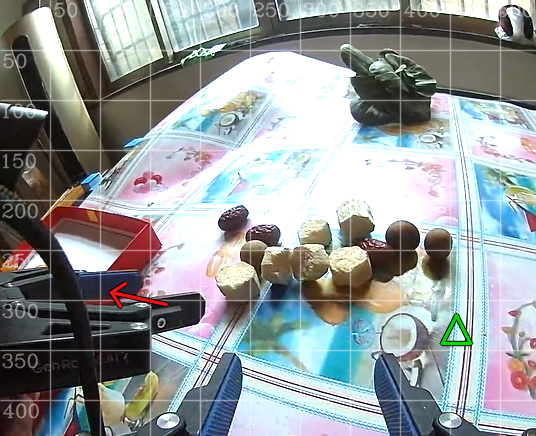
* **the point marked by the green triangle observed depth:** 15 cm.
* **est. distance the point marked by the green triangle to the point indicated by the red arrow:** 23 cm.
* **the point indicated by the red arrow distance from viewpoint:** 19 cm.
